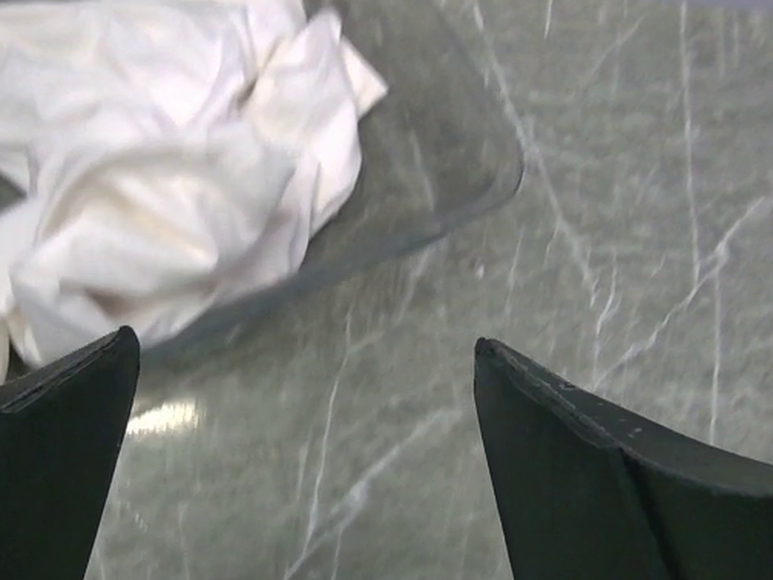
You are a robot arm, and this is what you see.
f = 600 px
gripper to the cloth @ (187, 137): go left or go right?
left
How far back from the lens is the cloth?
27.8 cm
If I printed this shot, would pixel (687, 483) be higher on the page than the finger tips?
no
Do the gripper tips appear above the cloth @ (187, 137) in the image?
no
